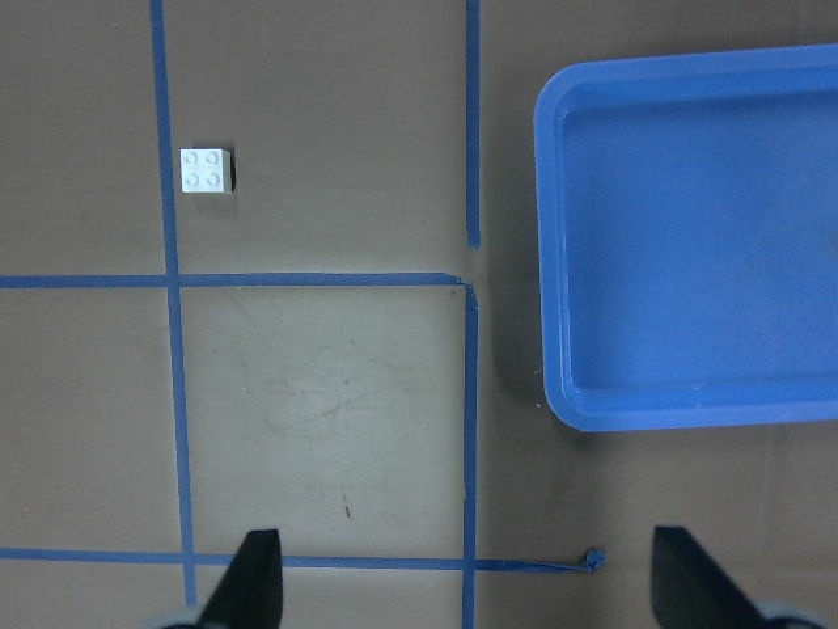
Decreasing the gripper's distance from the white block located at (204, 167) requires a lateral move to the left.
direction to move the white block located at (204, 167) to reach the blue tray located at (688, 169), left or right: right
